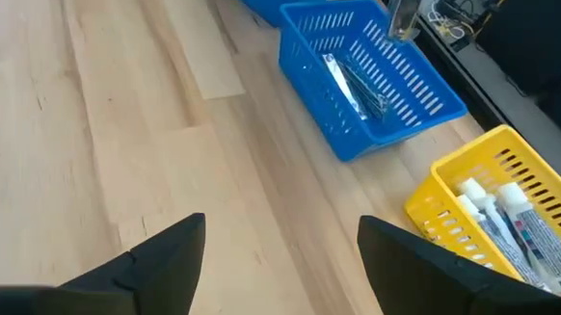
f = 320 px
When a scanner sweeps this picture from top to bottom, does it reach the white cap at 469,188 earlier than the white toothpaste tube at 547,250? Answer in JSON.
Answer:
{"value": "yes"}
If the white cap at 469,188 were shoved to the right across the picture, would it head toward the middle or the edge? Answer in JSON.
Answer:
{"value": "the edge"}
